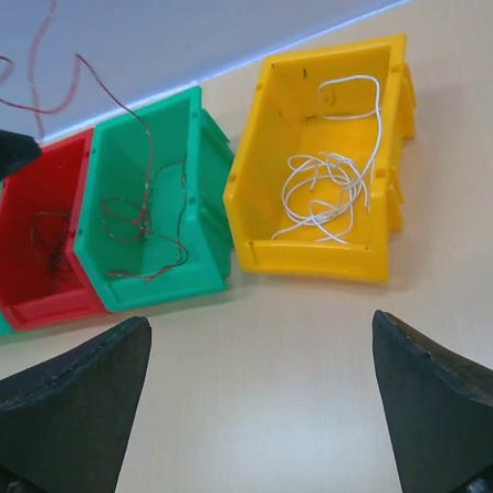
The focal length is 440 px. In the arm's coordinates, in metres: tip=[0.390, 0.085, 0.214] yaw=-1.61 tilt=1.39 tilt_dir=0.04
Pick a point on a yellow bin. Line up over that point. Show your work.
Yellow bin: at (289, 124)
Where the gripper would land: (376, 415)
Gap right in the image ≈ -0.040 m
Gap up in the image ≈ 0.249 m
Image right, in the arm's axes = (cos(yaw), sin(yaw)) = (cos(-1.61), sin(-1.61)) = (-0.039, -0.999)
Image up, in the arm's axes = (-sin(yaw), cos(yaw)) = (0.999, -0.039)
Move = gap right * image right + gap up * image up = -0.040 * (-0.039, -0.999) + 0.249 * (0.999, -0.039) = (0.250, 0.030) m
Target = tip + move = (0.390, 0.085) + (0.250, 0.030) = (0.640, 0.115) m
Distance to move = sqrt(0.250^2 + 0.030^2) = 0.252 m
Lined up before the move (within 0.02 m)? 0.252 >= 0.02, so no
